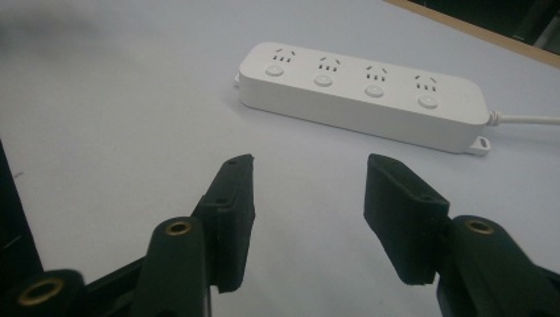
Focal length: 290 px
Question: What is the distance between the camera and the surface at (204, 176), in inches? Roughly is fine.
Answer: 8 inches

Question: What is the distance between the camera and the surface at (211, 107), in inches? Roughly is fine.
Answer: 10 inches

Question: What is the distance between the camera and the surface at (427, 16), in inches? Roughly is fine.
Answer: 17 inches

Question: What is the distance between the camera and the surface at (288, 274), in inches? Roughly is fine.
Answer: 6 inches

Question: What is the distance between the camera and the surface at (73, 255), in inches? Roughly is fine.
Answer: 6 inches

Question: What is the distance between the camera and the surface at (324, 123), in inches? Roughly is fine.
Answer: 10 inches

